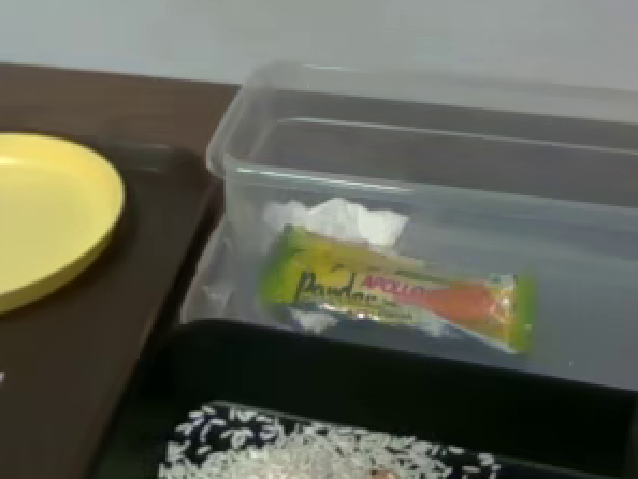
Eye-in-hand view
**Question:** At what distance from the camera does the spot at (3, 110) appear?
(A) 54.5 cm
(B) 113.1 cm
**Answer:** A

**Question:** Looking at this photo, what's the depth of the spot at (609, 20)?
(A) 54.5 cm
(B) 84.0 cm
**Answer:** A

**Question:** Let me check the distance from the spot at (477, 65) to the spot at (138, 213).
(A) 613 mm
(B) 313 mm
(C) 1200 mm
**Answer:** B

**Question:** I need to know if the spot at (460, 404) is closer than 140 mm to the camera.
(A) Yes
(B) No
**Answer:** B

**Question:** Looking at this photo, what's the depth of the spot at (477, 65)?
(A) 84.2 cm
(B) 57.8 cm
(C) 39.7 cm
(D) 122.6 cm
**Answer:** B

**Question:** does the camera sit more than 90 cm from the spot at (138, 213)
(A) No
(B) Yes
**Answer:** A

